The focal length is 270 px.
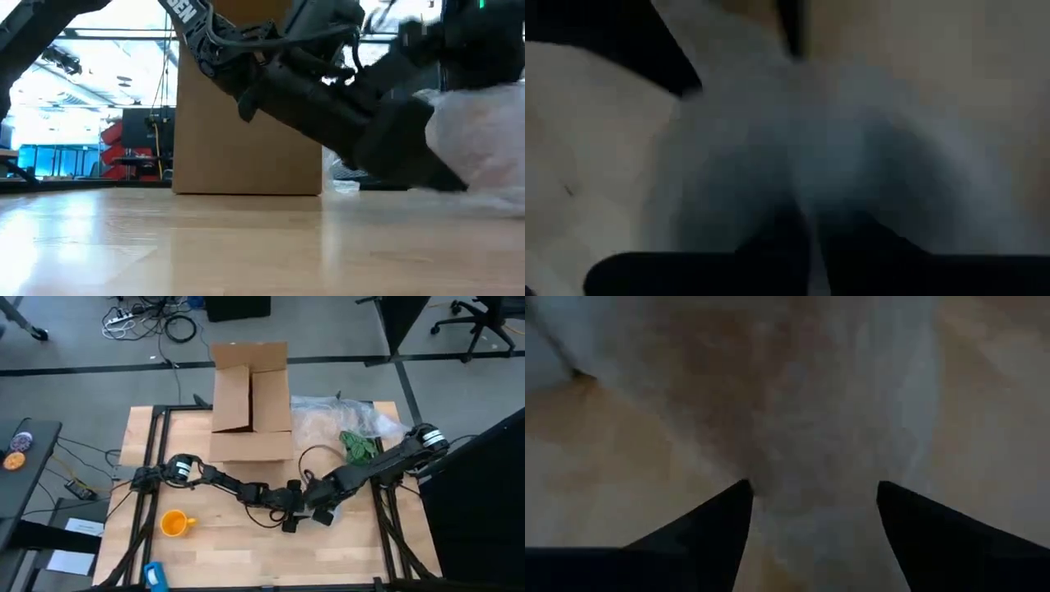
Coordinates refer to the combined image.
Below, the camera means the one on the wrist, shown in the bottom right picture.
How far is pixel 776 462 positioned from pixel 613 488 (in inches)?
3.90

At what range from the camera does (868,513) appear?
0.125 metres

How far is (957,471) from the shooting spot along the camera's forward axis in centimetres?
13.4

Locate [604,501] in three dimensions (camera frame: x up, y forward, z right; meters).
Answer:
(-0.032, 0.152, -0.107)

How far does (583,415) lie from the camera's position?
204 mm

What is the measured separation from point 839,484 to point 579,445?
0.180 metres

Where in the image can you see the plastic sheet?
(828, 403)

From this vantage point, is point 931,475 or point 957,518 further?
point 931,475

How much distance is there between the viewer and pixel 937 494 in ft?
0.422

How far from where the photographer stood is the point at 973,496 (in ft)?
0.412

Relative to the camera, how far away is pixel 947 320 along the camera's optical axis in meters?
0.212

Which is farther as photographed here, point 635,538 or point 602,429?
point 602,429

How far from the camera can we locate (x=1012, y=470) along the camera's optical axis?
0.131 metres

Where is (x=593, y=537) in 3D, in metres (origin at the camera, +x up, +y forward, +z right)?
(-0.048, 0.138, -0.103)

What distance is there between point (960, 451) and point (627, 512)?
7.24 inches

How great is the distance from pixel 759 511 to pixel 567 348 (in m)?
0.216

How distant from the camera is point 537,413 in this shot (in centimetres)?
21.5

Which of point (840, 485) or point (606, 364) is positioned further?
point (606, 364)
